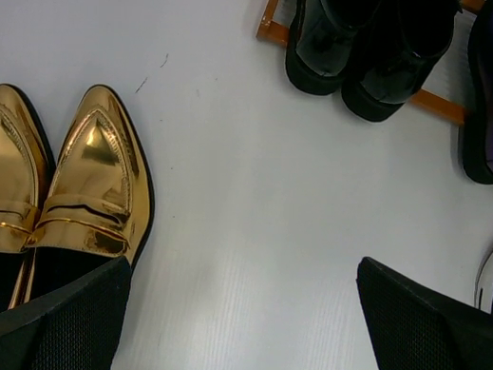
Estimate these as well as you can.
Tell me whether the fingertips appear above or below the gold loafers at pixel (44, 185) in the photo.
The fingertips appear below the gold loafers at pixel (44, 185) in the photo.
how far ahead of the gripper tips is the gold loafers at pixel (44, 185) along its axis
Something like 175 mm.
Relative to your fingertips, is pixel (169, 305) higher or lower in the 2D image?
In the 2D image, pixel (169, 305) appears lower than the fingertips.
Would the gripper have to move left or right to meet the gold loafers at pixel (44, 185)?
Left, as far as I can tell.
